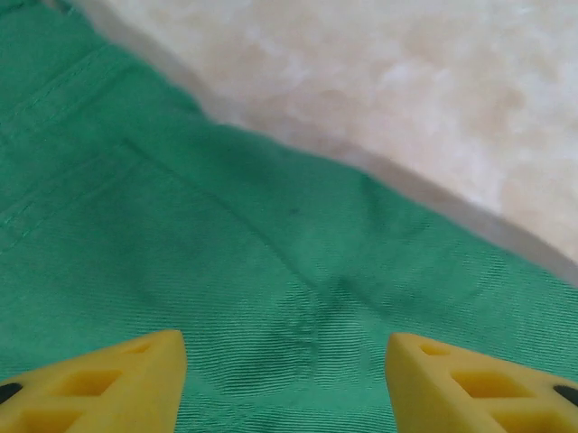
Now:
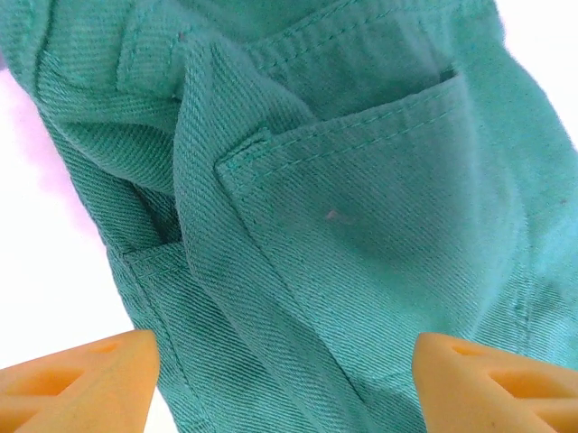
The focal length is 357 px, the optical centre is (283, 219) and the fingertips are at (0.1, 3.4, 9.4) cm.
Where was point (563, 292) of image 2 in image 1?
[352, 289]
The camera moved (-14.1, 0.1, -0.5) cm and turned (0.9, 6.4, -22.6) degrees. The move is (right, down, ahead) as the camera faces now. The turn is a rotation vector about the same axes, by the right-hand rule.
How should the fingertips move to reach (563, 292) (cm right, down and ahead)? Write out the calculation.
Same point in image 1: (352, 289)
Lens distortion: small
With the camera's turn undone = (352, 289) rotated by (-0.9, -6.4, 22.6) degrees = (280, 307)
Parallax in x = 280 − 563 = -283 px
Pixels from centre = 280 − 283 = -3 px
Depth = (focal length × move right − pixels from centre × move ahead) / parallax = (357 × (-14.1) − (-3) × (-0.5)) / (-283) = (-5033.7 − 1.5) / (-283) = -5035.2 / (-283) = 17.8 cm
Right of the camera ≈ 14.2 cm
Down from the camera ≈ 3.7 cm
Offset = (right, down, depth) − fingertips = (14.2, 3.7, 17.8) − (0.1, 3.4, 9.4) = (14.1, 0.3, 8.4) cm
If I closed now, would that point be between the fingertips? no
